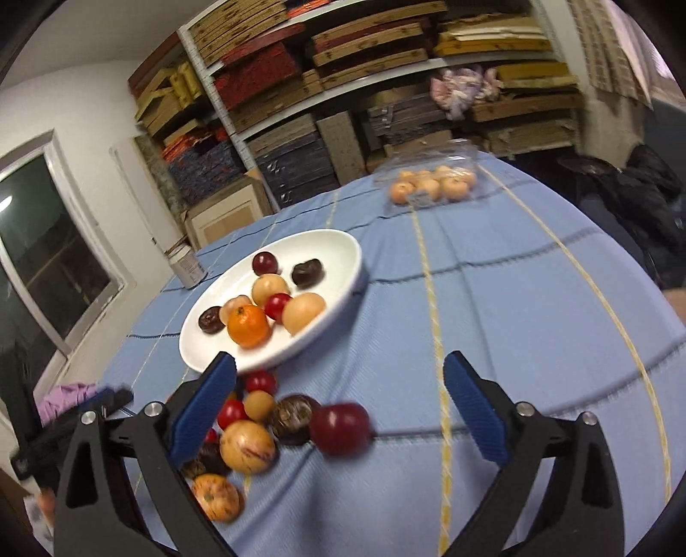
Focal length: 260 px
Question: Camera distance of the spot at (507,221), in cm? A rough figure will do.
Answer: 28

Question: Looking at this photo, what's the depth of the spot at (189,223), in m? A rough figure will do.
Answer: 1.48

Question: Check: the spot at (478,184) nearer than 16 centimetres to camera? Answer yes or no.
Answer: No

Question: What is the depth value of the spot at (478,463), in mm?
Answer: 114

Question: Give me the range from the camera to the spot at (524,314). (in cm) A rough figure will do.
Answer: 18

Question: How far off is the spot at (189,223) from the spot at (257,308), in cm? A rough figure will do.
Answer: 155

